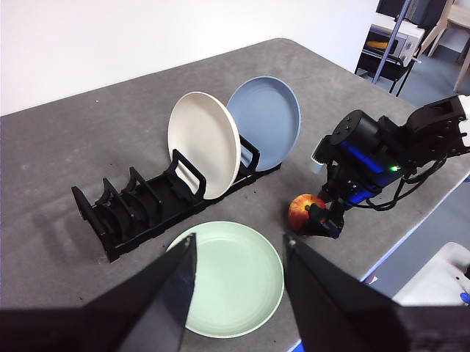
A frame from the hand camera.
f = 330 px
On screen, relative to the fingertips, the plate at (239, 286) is lower.
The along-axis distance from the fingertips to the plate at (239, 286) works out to 13.0 in.
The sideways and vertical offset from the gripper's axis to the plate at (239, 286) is 0.1 in left and 11.2 in down.
